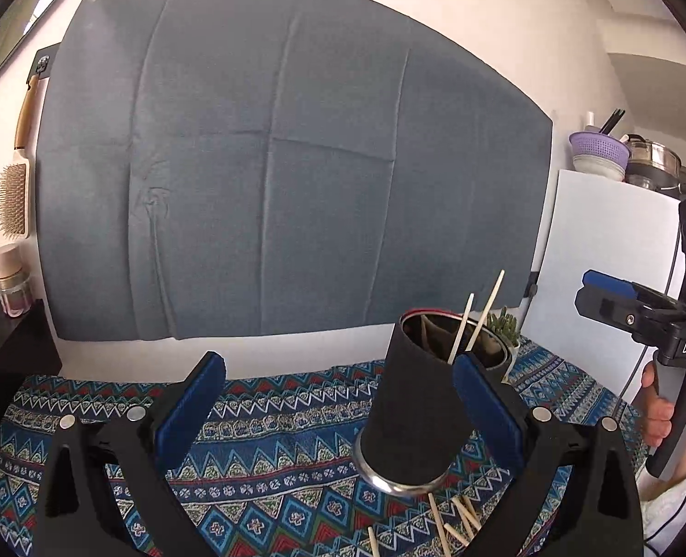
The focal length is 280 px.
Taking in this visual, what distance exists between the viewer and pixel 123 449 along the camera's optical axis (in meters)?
0.046

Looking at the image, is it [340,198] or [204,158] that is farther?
[340,198]

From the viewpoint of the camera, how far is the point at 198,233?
0.350m

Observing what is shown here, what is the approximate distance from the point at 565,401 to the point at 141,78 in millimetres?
840

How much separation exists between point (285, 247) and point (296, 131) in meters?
0.171

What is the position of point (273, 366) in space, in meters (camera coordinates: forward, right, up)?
(0.475, -0.123, -0.156)

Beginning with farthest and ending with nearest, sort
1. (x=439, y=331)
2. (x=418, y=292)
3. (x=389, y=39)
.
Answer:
(x=418, y=292) > (x=389, y=39) > (x=439, y=331)

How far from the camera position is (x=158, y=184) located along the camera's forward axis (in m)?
0.303

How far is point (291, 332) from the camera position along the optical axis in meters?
0.472

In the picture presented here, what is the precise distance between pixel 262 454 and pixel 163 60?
1.639 feet

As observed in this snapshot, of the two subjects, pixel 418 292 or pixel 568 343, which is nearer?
pixel 418 292

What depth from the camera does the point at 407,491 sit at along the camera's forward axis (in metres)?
0.217

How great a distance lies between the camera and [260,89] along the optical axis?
313mm

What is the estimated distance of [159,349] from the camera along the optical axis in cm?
37.7

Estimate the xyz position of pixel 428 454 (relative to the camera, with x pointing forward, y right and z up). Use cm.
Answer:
(20.2, 7.4, -15.1)

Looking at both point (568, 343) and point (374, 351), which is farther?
point (568, 343)

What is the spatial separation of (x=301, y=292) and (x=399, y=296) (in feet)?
0.647

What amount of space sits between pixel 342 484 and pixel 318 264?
0.316 metres

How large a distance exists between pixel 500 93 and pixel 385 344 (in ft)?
2.086

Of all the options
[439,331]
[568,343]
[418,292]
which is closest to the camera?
[439,331]

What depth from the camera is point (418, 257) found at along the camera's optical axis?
0.524 m

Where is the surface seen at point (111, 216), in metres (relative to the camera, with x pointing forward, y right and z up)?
(0.285, -0.316, 0.084)

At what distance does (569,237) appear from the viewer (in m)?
0.672
